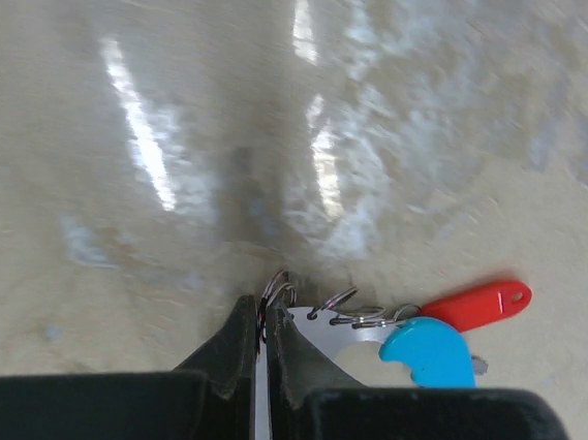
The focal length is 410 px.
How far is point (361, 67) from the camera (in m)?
0.125
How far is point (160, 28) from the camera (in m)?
0.117
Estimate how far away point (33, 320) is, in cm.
16.9
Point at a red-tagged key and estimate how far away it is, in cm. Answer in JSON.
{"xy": [475, 306], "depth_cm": 17.1}
